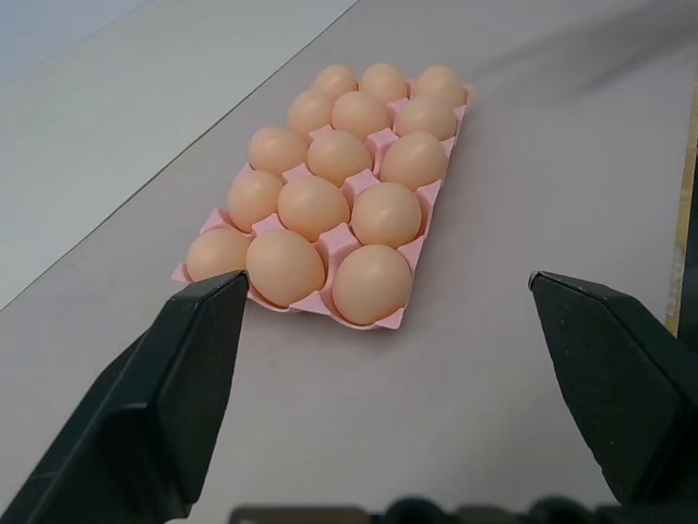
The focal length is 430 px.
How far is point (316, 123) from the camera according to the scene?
1.002ft

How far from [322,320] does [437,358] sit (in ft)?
0.223

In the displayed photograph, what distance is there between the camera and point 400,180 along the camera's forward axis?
25.7 cm

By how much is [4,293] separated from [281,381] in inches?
8.70

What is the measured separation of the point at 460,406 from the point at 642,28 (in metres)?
0.399

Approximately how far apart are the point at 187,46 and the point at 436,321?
1.592 feet

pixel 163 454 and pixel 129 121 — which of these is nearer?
pixel 163 454

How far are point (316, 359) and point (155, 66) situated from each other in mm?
447

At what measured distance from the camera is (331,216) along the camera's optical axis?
24.5 centimetres

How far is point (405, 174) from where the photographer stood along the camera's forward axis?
0.254 m

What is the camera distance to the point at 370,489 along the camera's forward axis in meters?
0.180

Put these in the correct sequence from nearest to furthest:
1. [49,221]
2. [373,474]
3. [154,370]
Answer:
1. [154,370]
2. [373,474]
3. [49,221]

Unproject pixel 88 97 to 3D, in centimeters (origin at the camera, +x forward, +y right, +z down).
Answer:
(47.6, -29.2, -18.6)

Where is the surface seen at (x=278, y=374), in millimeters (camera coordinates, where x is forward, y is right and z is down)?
(224, -37, 58)

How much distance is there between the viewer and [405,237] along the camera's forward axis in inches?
9.07

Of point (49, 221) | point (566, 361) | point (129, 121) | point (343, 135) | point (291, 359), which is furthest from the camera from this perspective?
point (129, 121)

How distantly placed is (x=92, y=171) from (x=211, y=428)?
1.245ft

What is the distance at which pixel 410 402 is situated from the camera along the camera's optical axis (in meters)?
0.202

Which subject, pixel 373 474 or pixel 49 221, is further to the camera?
pixel 49 221

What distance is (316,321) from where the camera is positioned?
24.4 centimetres

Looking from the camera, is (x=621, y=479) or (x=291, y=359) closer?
(x=621, y=479)

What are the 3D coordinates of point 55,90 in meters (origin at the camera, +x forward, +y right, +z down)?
(0.503, -0.349, -0.206)

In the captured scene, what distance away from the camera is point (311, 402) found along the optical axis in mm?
211
